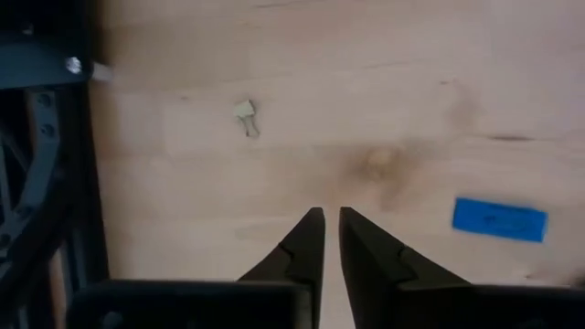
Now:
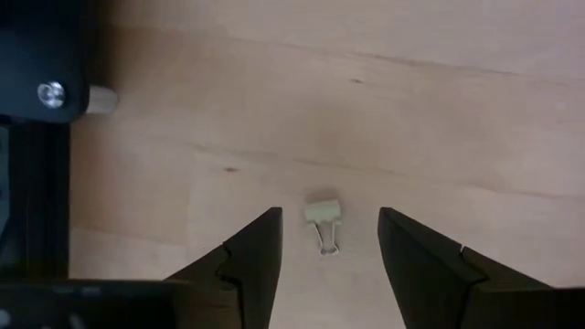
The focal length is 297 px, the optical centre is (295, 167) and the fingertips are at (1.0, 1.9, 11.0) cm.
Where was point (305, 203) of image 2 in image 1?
[233, 105]
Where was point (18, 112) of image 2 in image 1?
[57, 80]
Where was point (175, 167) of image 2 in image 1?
[151, 106]
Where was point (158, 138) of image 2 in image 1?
[139, 90]
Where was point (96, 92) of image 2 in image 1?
[98, 66]
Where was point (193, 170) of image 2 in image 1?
[162, 106]
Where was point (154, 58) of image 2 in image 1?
[128, 42]
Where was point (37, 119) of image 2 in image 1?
[67, 82]
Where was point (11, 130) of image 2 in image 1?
[55, 92]
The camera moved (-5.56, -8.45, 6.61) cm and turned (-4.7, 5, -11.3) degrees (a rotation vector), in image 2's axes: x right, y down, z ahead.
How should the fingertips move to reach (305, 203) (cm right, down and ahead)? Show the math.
Match in image 1: (233, 105)
Lens distortion: small
With the camera's turn undone = (233, 105) rotated by (4.7, -5, 11.3) degrees = (220, 63)
Disparity in y = 63 - 203 = -140 px
Pixels from centre = 63 - 167 = -104 px
Depth = (focal length * move down - pixels from centre * move ahead) / disparity = (297 * (-8.45) - (-104) * 6.61) / (-140) = (-2509.65 - (-687.44)) / (-140) = -1822.21 / (-140) = 13.0 cm
Right of the camera = (x - centre x) * depth / focal length = (305 - 295) * 13.0 / 297 = 0.4 cm
Down from the camera = (y - centre y) * depth / focal length = (203 - 167) * 13.0 / 297 = 1.6 cm
Offset = (right, down, depth) - fingertips = (0.4, 1.6, 13.0) - (1.0, 1.9, 11.0) = (-0.6, -0.3, 2.0) cm
Would the fingertips close on that exact spot? no
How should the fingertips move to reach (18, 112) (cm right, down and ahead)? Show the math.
Match in image 1: (57, 80)
Lens distortion: small
With the camera's turn undone = (57, 80) rotated by (4.7, -5, 11.3) degrees = (29, -9)
Disparity in y = -9 - 112 = -121 px
Pixels from centre = -9 - 167 = -176 px
Depth = (focal length * move down - pixels from centre * move ahead) / disparity = (297 * (-8.45) - (-176) * 6.61) / (-121) = (-2509.65 - (-1163.36)) / (-121) = -1346.29 / (-121) = 11.1 cm
Right of the camera ~ -10.5 cm
Down from the camera ~ -2.1 cm
Offset = (right, down, depth) - fingertips = (-10.5, -2.1, 11.1) - (1.0, 1.9, 11.0) = (-11.5, -4.0, 0.1) cm
Would the fingertips close on that exact spot? no
